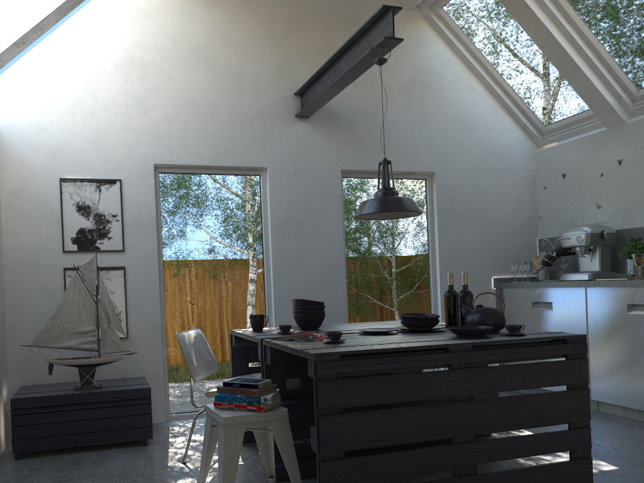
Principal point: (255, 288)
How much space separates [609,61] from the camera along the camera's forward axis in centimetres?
444

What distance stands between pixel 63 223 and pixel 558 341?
3.48 m

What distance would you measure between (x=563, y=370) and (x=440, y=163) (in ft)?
9.79

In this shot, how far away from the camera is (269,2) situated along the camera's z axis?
480cm

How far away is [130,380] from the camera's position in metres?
4.23

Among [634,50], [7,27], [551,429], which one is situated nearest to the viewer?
[7,27]

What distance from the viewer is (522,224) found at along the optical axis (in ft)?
18.1

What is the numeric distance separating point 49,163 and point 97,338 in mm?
1453

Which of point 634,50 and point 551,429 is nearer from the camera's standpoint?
point 551,429

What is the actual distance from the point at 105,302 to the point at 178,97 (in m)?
1.85

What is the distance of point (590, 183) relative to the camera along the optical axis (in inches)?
195

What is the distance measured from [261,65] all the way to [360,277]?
6.78ft

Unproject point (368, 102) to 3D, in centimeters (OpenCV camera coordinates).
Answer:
(107, -171, 506)

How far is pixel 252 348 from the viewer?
13.0ft

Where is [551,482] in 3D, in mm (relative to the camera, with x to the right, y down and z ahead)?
(1468, 963, 2735)

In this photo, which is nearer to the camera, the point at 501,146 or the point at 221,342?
the point at 221,342

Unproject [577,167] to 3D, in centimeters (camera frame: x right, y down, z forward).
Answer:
(300, -112, 510)

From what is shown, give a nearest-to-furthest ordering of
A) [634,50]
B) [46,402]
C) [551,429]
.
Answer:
[46,402], [551,429], [634,50]

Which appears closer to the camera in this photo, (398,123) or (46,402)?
(46,402)

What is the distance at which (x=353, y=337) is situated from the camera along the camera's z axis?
121 inches

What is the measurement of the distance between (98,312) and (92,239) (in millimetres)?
733

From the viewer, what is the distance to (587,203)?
4999 mm

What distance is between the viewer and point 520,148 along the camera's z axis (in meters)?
5.52
